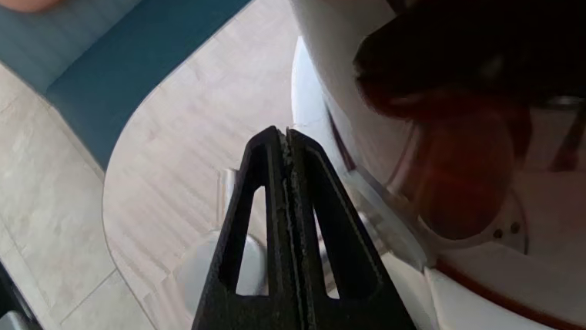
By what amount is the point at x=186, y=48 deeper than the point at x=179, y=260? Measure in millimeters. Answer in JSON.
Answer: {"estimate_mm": 589}
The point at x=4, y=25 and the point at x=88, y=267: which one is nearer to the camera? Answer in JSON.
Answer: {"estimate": "point at x=4, y=25"}
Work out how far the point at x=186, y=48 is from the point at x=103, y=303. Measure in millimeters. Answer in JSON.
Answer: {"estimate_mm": 767}
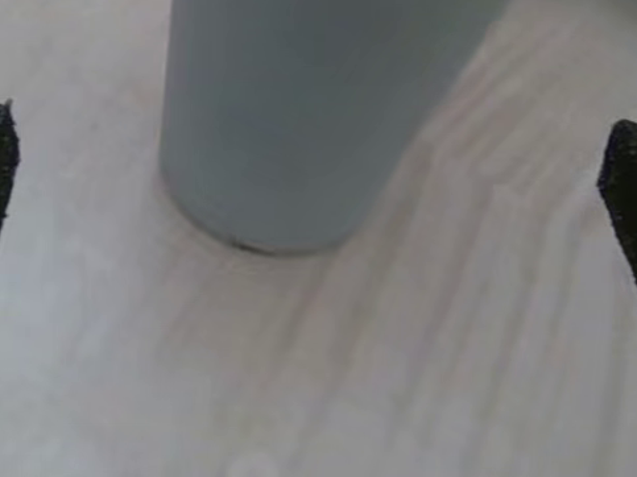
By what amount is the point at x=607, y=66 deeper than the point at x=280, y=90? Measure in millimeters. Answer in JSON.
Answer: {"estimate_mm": 138}
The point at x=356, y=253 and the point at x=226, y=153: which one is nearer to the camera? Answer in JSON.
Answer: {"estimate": "point at x=226, y=153"}
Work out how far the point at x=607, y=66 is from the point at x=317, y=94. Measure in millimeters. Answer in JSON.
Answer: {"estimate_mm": 179}
